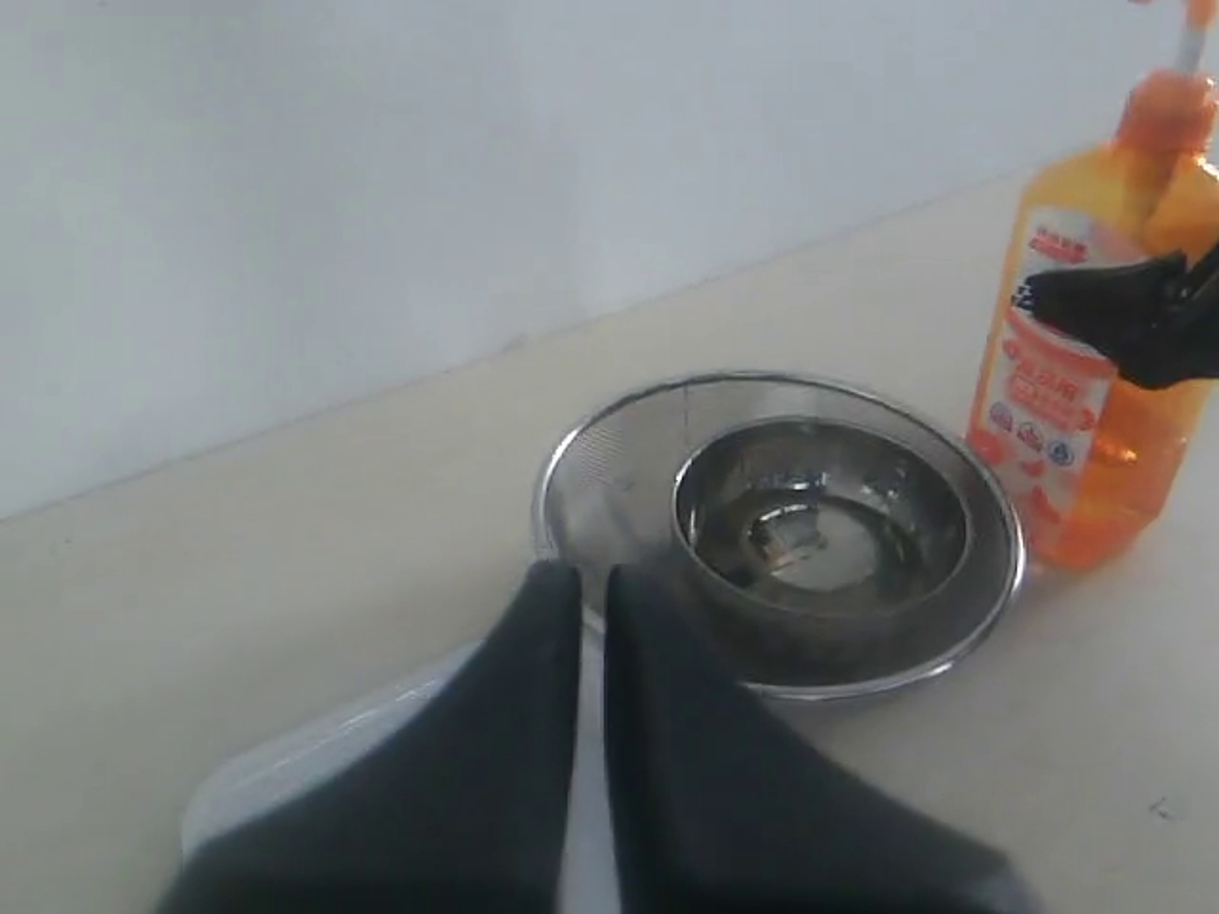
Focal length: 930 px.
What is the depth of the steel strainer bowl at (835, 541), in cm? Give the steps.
Actual span ≈ 22.0 cm
Edge pixels: (562, 438), (999, 616)
Span in the image = √((999 − 562)² + (616 − 438)²) = 472 px
Depth = focal length × actual span / span in the image = 930 × 22.0 / 472 = 43.3 cm
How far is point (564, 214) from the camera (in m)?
0.664
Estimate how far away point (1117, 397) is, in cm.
41.4
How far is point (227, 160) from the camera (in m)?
0.529
